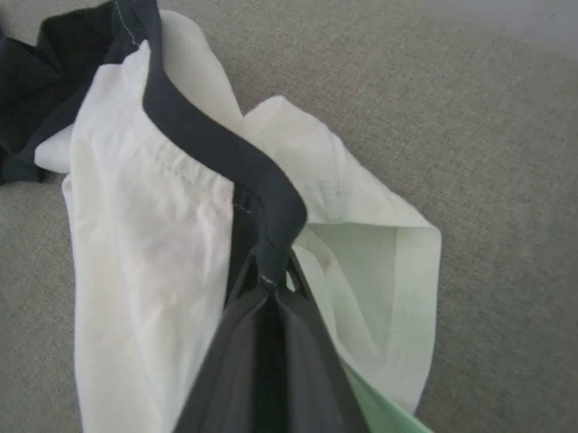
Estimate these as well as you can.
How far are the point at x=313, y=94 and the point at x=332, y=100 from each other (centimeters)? Approximately 1.2cm.
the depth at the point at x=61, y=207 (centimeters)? It's roughly 17.9cm from the lens.
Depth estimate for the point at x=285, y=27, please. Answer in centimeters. Its depth is about 19.8cm.
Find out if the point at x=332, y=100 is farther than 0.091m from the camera yes
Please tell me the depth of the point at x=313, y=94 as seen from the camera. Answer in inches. 7.0in, roughly.
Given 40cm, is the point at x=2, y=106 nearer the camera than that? yes
